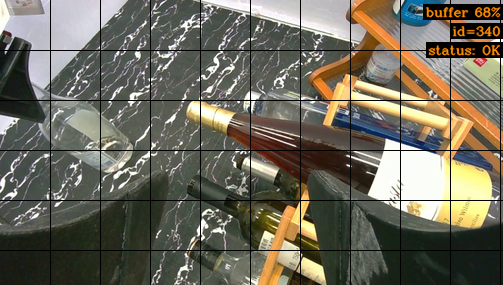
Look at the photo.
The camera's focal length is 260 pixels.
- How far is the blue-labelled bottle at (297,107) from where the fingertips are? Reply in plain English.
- Roughly 8.6 in.
